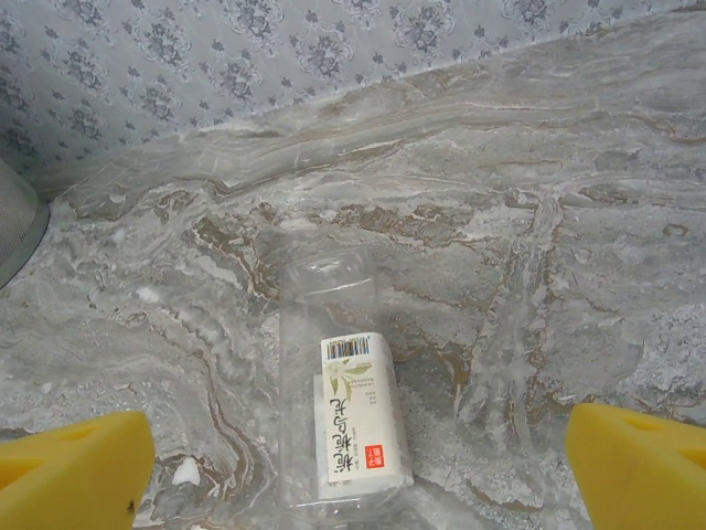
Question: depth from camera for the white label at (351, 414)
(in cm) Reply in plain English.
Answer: Depth: 23.4cm.

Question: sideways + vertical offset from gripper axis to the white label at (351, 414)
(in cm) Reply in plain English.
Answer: Move the gripper 0.2cm to the left and 10.2cm down.

